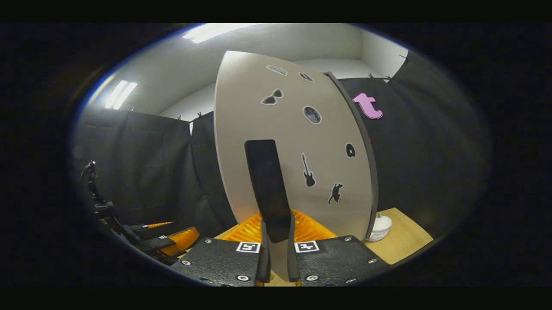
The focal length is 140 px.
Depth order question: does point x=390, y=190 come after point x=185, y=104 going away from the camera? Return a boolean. False
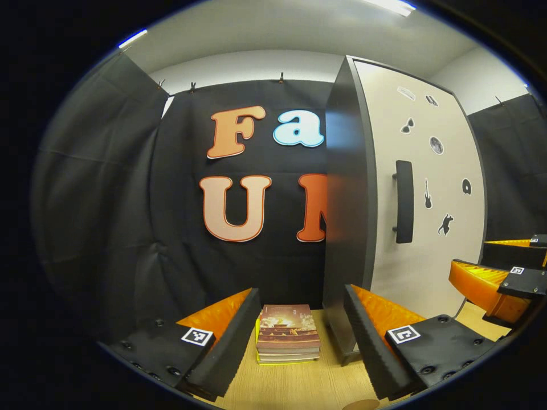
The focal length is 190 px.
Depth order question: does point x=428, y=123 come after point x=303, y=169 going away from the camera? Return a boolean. False
